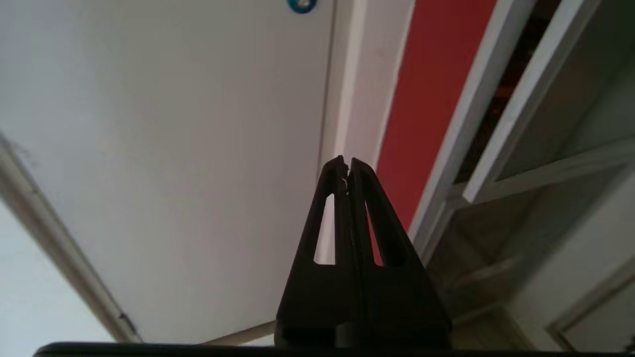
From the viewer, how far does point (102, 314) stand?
0.751 m

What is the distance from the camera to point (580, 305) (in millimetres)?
1066

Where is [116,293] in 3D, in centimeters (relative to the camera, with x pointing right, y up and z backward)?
(-46.8, -26.3, -75.4)

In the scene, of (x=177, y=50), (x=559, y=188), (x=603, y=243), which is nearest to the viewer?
(x=177, y=50)

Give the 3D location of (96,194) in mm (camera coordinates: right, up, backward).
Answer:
(-392, -24, -575)

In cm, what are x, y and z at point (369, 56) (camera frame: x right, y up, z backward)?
(9.0, 21.5, -55.7)

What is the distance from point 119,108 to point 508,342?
5.039 feet

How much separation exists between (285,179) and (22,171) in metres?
0.440

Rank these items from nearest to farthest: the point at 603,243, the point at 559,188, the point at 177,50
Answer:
the point at 177,50
the point at 559,188
the point at 603,243

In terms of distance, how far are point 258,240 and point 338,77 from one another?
1.436 feet

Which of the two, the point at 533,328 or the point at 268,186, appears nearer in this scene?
the point at 268,186

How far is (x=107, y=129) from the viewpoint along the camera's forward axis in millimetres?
512

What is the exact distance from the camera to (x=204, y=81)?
1.703ft

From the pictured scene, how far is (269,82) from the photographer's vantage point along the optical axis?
0.556m

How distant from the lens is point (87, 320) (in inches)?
28.91

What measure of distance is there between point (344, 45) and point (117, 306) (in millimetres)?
790

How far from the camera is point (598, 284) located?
39.51 inches

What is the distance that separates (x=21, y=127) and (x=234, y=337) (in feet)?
2.791

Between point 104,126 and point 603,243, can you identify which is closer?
point 104,126

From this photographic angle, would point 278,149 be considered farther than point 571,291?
No

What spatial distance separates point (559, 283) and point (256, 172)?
1138 mm

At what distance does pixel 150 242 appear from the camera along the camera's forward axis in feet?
2.251

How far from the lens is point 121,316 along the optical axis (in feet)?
2.640
